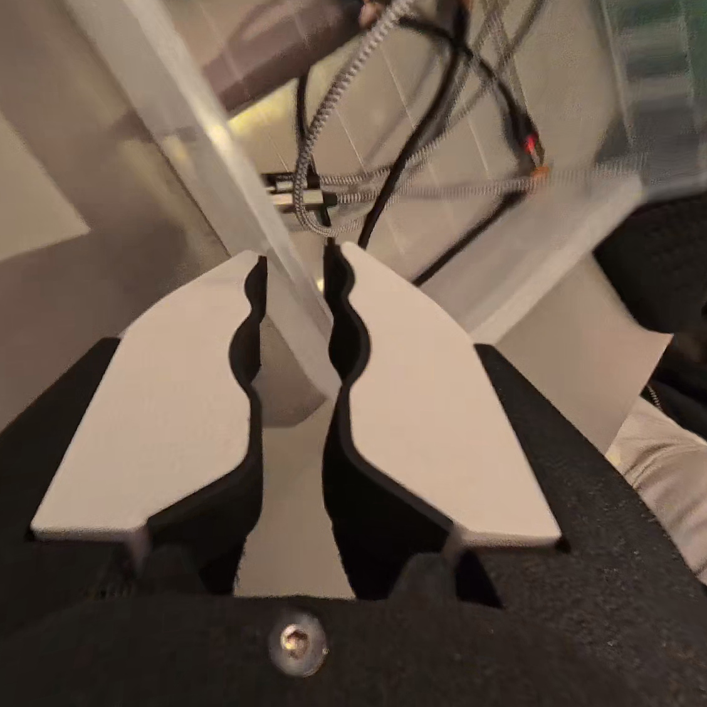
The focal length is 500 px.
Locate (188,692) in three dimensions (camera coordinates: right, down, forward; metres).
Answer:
(-0.016, 0.030, 0.049)

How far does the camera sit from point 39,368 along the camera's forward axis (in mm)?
177

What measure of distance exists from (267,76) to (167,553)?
184 mm

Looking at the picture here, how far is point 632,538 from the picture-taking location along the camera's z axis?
0.232ft

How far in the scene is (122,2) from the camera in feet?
0.333

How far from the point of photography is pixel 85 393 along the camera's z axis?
0.079 meters

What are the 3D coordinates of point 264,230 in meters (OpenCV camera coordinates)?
(-0.025, -0.035, 0.132)

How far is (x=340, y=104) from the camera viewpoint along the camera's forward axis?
0.693 ft

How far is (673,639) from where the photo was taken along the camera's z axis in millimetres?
62

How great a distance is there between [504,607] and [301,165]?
157 mm

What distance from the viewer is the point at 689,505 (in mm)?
447

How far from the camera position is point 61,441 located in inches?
2.83

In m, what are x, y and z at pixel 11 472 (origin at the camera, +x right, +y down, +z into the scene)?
(-0.048, 0.016, 0.067)

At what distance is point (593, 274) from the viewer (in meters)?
0.360
